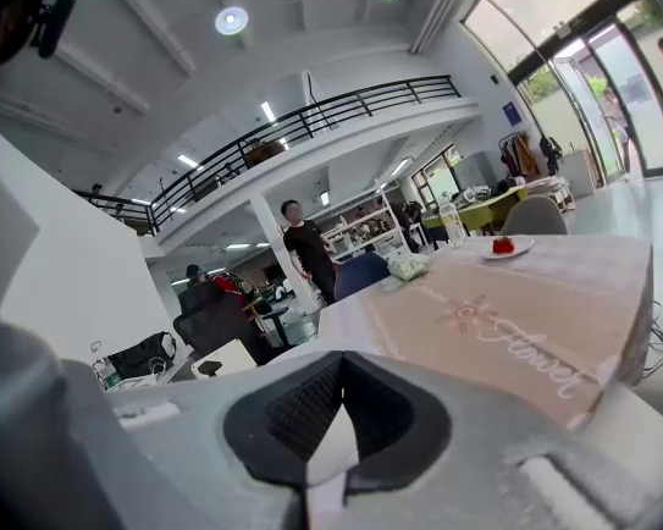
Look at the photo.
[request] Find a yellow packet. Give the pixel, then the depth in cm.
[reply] No yellow packet in view
